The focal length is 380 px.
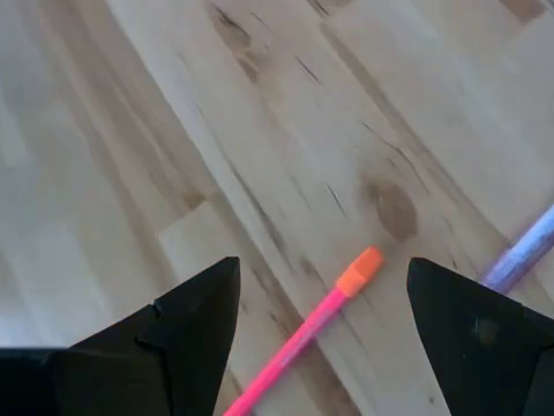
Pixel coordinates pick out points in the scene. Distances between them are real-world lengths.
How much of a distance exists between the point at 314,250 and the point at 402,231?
0.042 m

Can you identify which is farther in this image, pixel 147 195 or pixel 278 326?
pixel 147 195

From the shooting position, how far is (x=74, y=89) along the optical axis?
8.90 inches

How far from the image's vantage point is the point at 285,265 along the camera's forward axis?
0.183 meters

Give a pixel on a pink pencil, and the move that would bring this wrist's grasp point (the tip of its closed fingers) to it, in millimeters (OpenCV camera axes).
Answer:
(313, 329), offset (1, 36, 64)

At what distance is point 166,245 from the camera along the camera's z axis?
200 mm

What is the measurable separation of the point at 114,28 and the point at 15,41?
0.071 metres

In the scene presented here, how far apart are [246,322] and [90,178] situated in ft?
0.395

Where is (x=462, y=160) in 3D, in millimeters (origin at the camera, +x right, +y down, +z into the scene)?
(85, -22, 167)

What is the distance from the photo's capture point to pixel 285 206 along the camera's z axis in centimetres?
18.6

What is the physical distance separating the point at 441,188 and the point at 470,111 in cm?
3.8

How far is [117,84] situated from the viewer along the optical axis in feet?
0.718

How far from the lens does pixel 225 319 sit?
88 mm

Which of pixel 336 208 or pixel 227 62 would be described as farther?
pixel 227 62

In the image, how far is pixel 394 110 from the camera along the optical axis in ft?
0.581

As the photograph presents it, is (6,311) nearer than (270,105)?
No

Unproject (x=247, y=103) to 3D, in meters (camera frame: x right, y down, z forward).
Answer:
(-0.015, -0.055, 0.197)

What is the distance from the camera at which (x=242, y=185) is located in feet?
0.633
